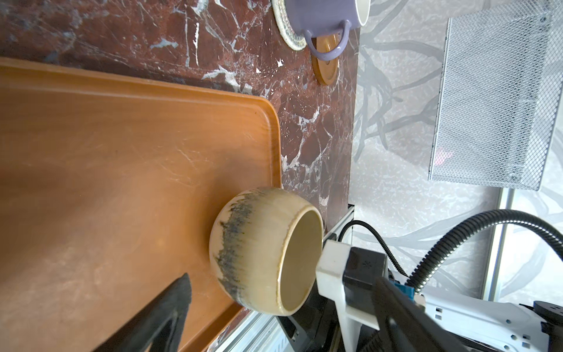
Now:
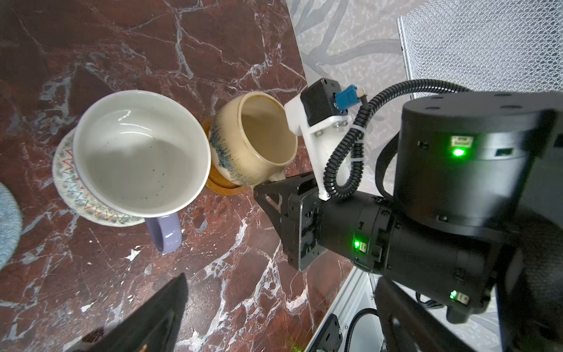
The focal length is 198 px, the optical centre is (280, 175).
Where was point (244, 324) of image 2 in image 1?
[303, 183]
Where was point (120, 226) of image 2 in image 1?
[284, 34]
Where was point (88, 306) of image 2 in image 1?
[258, 71]
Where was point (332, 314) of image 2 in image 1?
[333, 233]
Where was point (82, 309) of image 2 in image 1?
[256, 69]
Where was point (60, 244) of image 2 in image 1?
[260, 14]
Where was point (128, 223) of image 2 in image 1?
[287, 37]
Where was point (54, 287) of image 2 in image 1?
[251, 38]
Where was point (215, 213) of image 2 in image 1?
[310, 86]
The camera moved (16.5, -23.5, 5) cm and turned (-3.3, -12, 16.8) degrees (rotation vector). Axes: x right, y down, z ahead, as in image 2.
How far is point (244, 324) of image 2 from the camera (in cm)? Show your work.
In image 1: (303, 183)
Lens distortion: small, but non-square pixels can throw off triangulation
Depth by eye ≈ 29.1 cm
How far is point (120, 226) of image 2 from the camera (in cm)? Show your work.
In image 1: (284, 34)
Lens distortion: small, but non-square pixels can throw off triangulation
Depth by eye ≈ 19.7 cm
